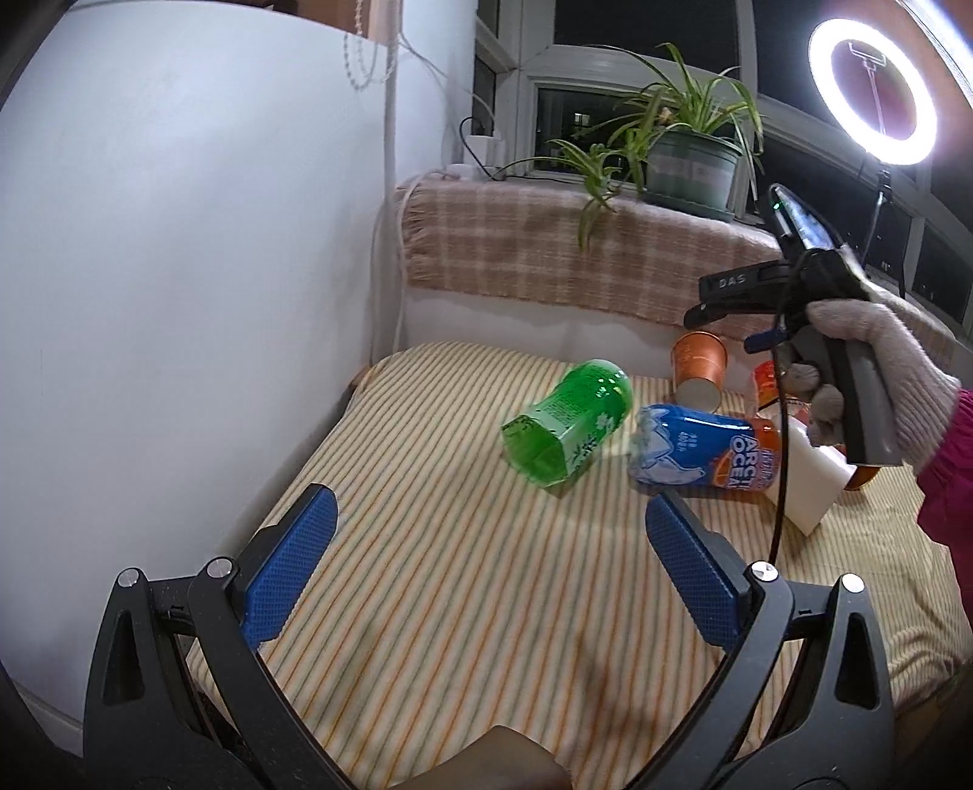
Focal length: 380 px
- How much jaw opening does the green plastic bottle require?
- 5.3 cm
- Identify the one closer to the camera: the cup @ x=700, y=358 or the striped cloth @ x=471, y=599.
- The striped cloth
- dist the striped cloth @ x=471, y=599 to the potted plant @ x=670, y=146?
- 54.1 cm
